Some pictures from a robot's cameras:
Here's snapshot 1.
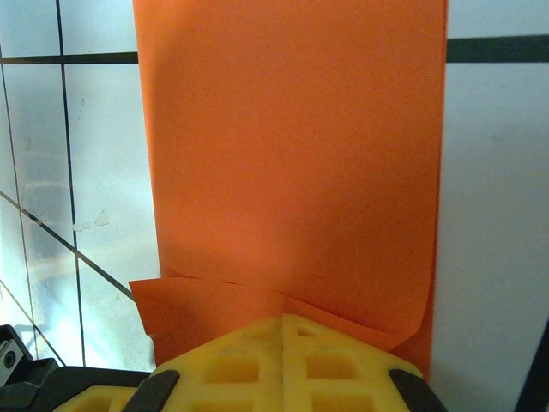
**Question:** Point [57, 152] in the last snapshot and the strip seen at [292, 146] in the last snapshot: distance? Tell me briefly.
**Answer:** They're about 16.0 cm apart.

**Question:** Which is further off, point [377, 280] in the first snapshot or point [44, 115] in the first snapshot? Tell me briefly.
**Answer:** Point [44, 115] in the first snapshot is deeper.

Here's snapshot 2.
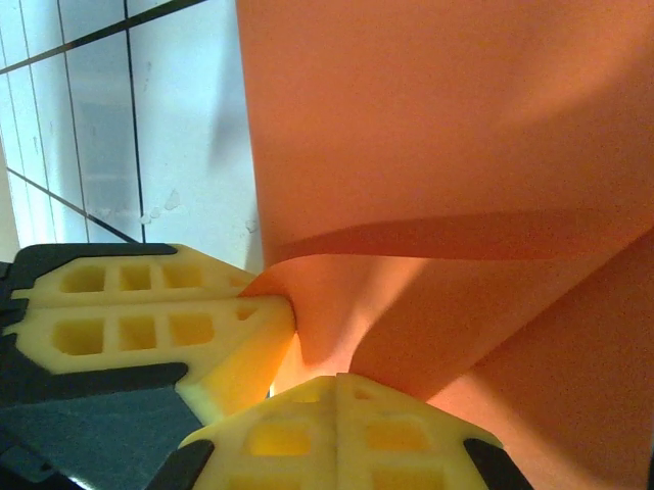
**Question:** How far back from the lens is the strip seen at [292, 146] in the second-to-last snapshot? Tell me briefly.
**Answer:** It's 8.2 cm away.

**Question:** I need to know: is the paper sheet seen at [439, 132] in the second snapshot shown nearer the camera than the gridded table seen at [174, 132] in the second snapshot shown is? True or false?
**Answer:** true

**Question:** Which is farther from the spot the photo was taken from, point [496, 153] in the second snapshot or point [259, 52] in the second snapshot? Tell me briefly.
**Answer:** Point [259, 52] in the second snapshot.

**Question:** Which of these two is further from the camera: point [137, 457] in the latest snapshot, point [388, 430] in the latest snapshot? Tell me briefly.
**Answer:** Point [137, 457] in the latest snapshot is farther.

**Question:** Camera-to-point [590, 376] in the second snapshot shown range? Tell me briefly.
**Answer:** Roughly 6.5 cm from the viewpoint.

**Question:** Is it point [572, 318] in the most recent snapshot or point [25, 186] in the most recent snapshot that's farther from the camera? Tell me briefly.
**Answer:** Point [25, 186] in the most recent snapshot is deeper.

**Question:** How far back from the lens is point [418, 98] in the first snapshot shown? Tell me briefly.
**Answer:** Estimated at 6.3 cm.

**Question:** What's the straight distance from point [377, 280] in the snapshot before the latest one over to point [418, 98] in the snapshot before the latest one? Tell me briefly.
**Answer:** approx 3.8 cm

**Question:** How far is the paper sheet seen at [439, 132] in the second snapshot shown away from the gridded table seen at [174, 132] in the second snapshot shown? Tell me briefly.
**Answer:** That's roughly 11.5 cm.

